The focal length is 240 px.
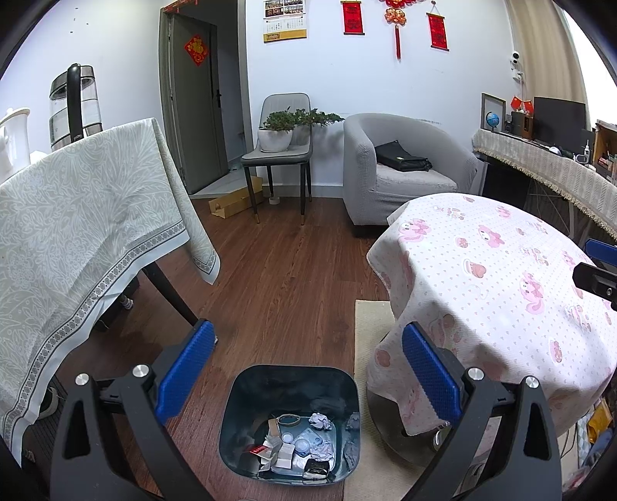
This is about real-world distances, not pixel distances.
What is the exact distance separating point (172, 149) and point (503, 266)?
2416 mm

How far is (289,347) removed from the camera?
0.75m

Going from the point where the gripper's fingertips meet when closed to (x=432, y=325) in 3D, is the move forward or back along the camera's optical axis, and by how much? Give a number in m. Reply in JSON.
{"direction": "forward", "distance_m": 0.077}

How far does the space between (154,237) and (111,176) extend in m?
0.16

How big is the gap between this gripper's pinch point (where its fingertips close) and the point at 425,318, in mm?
152

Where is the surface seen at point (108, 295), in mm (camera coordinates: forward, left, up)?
(304, 346, -71)

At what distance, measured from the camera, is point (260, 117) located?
1539mm

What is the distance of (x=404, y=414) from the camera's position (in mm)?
259

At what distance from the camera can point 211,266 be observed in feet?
1.86

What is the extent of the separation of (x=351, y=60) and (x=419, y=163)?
88.0 centimetres

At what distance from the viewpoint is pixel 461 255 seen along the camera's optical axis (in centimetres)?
25.7

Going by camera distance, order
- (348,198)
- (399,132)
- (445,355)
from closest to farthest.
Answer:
(445,355) < (348,198) < (399,132)

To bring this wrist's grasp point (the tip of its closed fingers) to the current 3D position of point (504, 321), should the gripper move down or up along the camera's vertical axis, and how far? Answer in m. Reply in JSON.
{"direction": "down", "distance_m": 0.030}

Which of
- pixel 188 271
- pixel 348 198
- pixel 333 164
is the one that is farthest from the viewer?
pixel 333 164

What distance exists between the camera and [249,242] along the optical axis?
1309 millimetres

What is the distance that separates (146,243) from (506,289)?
58.5 cm

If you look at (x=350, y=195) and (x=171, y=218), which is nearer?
(x=171, y=218)

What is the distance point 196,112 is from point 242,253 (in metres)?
1.81

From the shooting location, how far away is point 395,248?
30.6cm

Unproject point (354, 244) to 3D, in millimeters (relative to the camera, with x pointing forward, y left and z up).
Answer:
(1248, -257, 61)

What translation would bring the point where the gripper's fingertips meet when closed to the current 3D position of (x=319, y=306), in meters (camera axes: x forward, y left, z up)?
(0.766, -0.051, -0.163)

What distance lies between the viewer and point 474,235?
0.979 ft

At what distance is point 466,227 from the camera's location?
319 mm

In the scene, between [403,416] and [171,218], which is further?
[171,218]

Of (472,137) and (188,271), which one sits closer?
(188,271)

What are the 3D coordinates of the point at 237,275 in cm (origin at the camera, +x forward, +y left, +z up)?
(107.4, 32.2, -9.3)

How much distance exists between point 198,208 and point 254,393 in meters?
1.75
